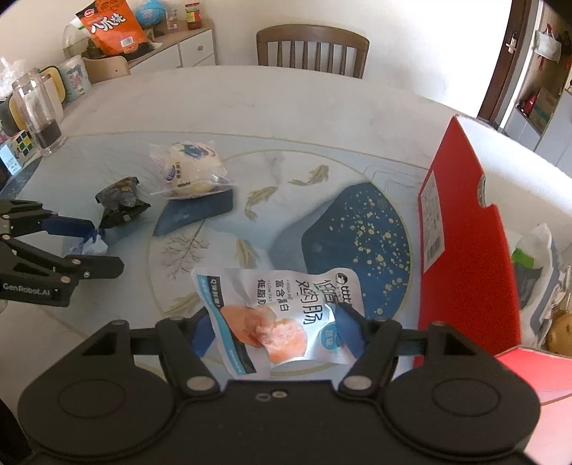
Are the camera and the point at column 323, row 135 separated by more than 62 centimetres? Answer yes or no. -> No.
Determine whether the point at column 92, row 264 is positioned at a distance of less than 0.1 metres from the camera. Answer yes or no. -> No.
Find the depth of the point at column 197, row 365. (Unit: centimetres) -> 6.3 centimetres.
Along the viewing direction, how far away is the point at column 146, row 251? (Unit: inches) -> 9.0 inches.
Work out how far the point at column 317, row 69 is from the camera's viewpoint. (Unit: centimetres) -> 96.9 centimetres.
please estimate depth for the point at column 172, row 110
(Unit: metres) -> 0.393 metres.
